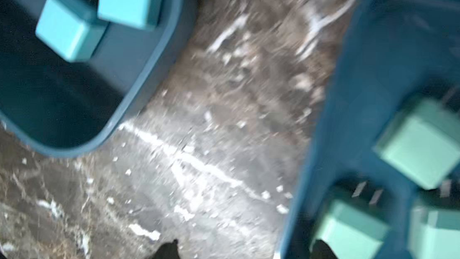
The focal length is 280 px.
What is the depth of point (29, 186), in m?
0.277
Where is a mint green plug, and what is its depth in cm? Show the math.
Position in the image: (426, 139)
Edge pixels: (403, 173), (449, 109)
Span in pixels = √((449 - 403)² + (173 - 109)²) = 79 px
Real span ≈ 5.0 cm
Distance = focal length × real span / span in pixels = 280 × 5.0 / 79 = 17.7 cm
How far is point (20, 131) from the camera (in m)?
0.185
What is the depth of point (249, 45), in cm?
22.3
